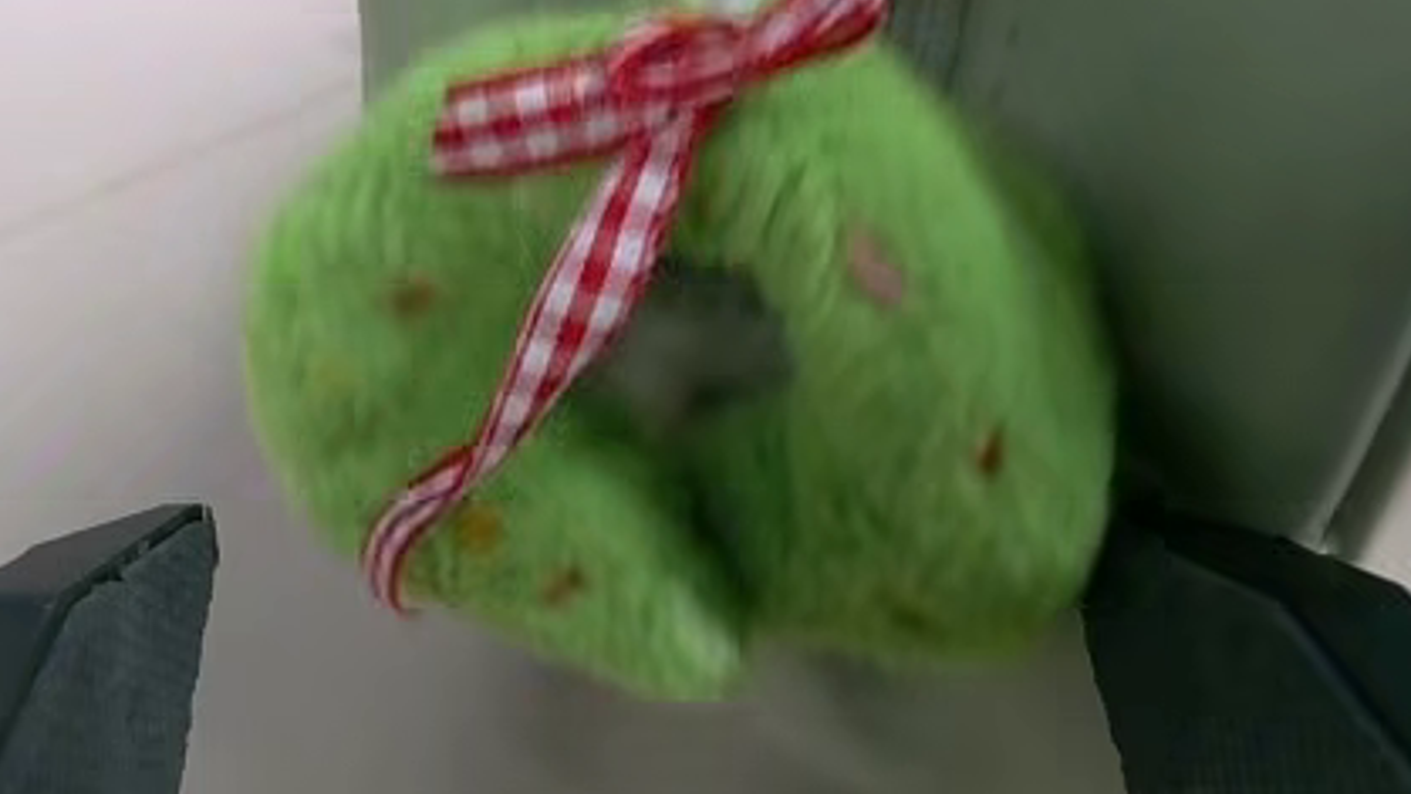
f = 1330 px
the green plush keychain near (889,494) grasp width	6.5 cm
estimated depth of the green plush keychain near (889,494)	8.6 cm
